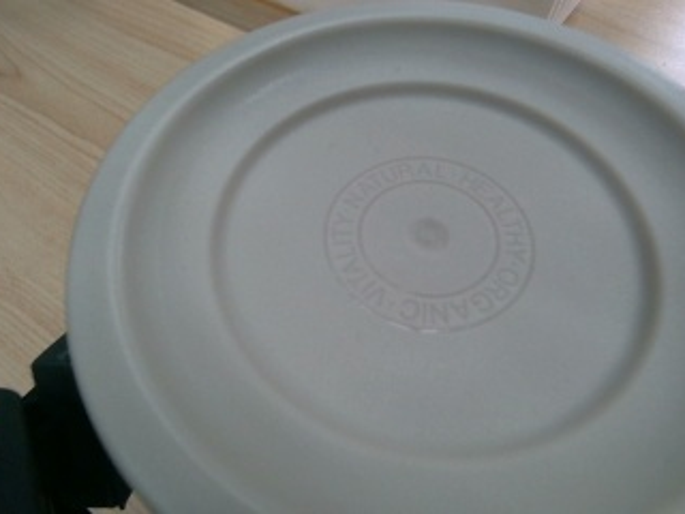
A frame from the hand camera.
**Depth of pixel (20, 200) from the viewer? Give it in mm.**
185 millimetres

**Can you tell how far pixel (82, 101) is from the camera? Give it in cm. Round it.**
22 centimetres

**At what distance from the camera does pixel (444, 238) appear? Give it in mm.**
80 millimetres

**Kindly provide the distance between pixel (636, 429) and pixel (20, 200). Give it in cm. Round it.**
21 centimetres

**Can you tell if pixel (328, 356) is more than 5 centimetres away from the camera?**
yes

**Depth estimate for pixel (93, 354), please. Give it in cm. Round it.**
6 centimetres

